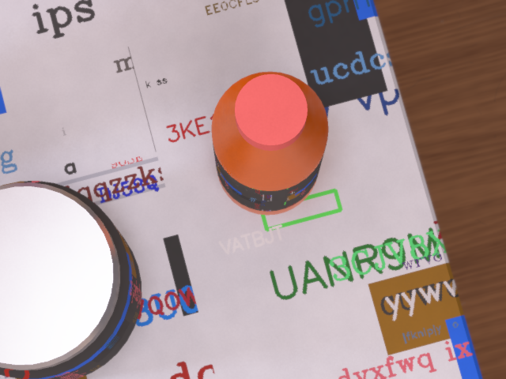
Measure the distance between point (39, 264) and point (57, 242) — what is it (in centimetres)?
1.2

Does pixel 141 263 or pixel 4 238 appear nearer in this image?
pixel 4 238

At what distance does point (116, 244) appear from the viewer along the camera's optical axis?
0.681 metres

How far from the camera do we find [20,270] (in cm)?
66.2

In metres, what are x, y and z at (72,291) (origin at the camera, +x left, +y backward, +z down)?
(0.078, -0.660, 0.044)

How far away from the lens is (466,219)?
1573 mm

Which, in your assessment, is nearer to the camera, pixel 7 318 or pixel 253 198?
pixel 7 318

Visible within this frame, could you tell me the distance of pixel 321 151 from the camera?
2.207ft

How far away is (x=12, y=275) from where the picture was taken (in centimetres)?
66.1

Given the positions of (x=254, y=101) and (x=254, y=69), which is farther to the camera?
(x=254, y=69)

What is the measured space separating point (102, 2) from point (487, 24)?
2.894ft

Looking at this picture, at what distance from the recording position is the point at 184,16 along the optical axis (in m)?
0.784

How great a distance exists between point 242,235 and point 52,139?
10.7 centimetres

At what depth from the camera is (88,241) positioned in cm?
66.4

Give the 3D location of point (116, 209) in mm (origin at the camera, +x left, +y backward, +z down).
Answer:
(68, -769, 10)

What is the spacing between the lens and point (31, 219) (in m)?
0.665

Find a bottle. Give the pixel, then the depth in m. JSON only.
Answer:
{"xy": [269, 141], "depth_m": 0.632}

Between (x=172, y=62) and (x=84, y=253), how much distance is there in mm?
152
